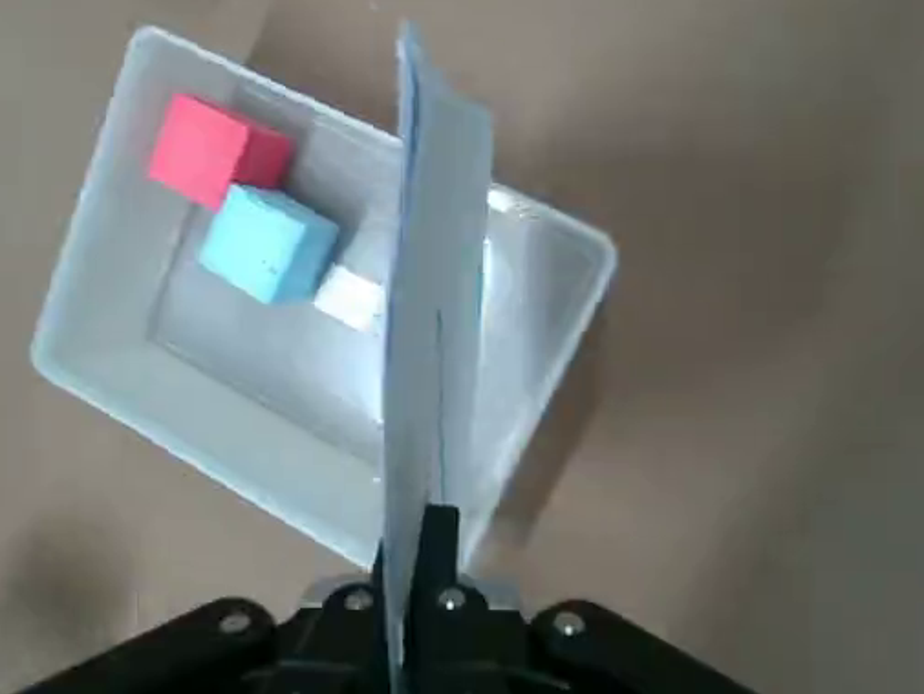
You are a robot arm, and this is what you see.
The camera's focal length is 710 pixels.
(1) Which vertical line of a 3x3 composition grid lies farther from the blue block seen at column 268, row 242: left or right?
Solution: Right.
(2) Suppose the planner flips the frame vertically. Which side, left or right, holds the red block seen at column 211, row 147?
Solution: Left.
